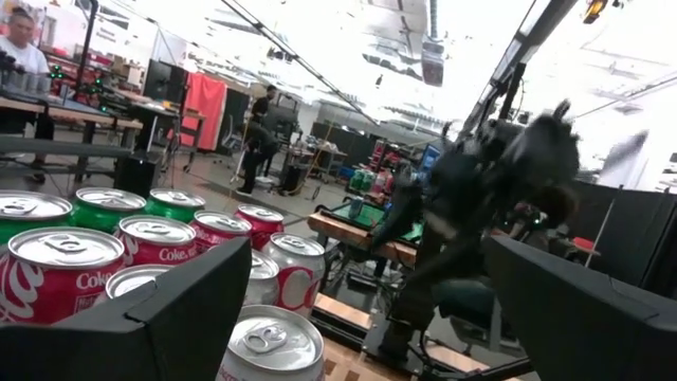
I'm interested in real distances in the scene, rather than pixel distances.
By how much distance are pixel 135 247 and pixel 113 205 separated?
0.201ft

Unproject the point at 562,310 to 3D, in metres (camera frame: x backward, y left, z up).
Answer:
(-0.075, -0.049, -0.026)

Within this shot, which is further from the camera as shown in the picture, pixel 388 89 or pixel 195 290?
pixel 388 89

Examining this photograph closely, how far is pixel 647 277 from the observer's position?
575mm

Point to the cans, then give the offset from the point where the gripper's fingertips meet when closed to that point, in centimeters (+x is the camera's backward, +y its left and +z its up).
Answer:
[271,343], offset (-6.1, 4.5, -5.6)

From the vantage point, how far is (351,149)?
5634 mm

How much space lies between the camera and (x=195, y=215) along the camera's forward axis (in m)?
0.32

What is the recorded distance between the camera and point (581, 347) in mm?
71

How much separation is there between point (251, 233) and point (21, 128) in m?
3.51

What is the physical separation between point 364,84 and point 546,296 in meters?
5.47

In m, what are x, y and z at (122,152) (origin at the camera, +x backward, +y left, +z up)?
(-3.171, 2.039, 0.378)

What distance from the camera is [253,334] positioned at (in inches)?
6.78

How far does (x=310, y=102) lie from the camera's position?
5.52m

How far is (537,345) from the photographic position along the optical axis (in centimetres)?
8.4

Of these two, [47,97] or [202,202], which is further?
[47,97]

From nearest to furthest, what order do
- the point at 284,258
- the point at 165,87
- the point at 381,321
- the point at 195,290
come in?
1. the point at 195,290
2. the point at 284,258
3. the point at 381,321
4. the point at 165,87

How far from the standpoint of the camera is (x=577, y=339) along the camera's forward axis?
7.2cm

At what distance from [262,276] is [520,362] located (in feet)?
2.04
